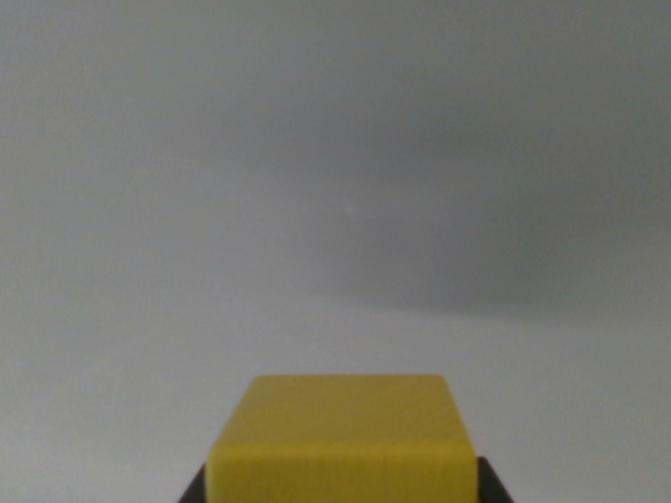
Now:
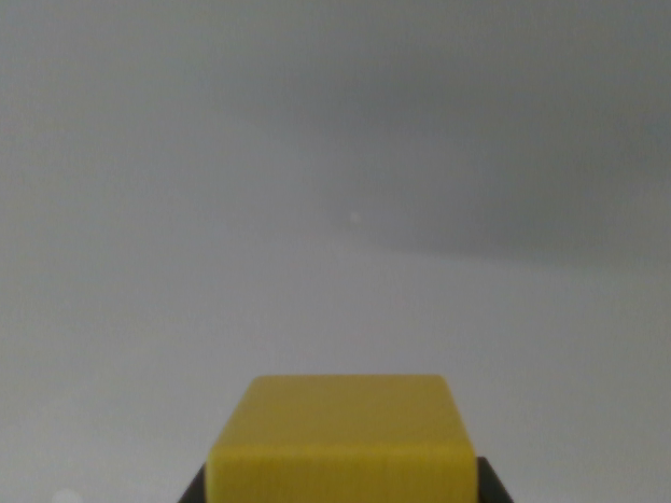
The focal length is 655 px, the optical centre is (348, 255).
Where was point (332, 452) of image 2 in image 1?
moved
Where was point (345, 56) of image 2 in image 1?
[336, 20]
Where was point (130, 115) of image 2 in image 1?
[88, 89]
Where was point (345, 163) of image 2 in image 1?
[336, 144]
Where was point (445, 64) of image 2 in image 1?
[452, 28]
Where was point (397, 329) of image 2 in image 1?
[397, 336]
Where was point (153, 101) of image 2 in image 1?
[114, 73]
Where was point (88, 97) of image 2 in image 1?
[40, 69]
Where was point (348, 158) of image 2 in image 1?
[339, 139]
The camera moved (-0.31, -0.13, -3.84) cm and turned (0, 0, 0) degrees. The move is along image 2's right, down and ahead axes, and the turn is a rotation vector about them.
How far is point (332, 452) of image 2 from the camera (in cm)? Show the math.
In image 1: it moved, so can't triangulate
Depth by eye ≈ 10.3 cm
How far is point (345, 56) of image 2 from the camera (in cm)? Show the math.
In image 1: (336, 20)
Lens distortion: small
Corrected for the turn = (336, 20) rotated by (0, 0, 0) degrees = (336, 20)
Disparity in y = 20 − 56 = -36 px
Pixels from centre = 20 − 255 = -235 px
Depth = (focal length × move down − pixels from centre × move ahead) ÷ disparity = (655 × (-0.13) − (-235) × (-3.84)) ÷ (-36) = (-85.15 − 902.4) ÷ (-36) = -987.55 ÷ (-36) = 27.4 cm
